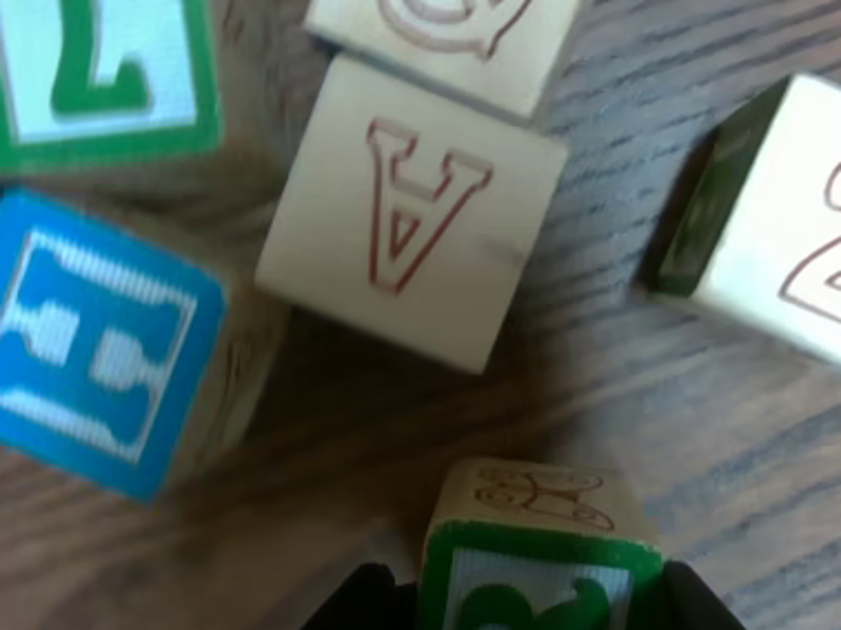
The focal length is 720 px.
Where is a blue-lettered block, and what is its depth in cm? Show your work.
Location: (114, 347)
Opposite edges: (66, 469), (151, 240)
Apparent size = √((151 - 66)² + (469 - 240)²) = 244 px
True size ≈ 3.1 cm
Depth = focal length · true size / apparent size = 720 · 3.1 / 244 = 9.1 cm
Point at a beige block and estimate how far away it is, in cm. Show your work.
Location: (420, 191)
Opposite edges: (295, 169), (523, 261)
Apparent size = √((523 - 295)² + (261 - 169)²) = 246 px
True size ≈ 2.9 cm
Depth = focal length · true size / apparent size = 720 · 2.9 / 246 = 8.5 cm
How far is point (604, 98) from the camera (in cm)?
11.3
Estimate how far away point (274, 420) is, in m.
0.12
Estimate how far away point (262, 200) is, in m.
0.12
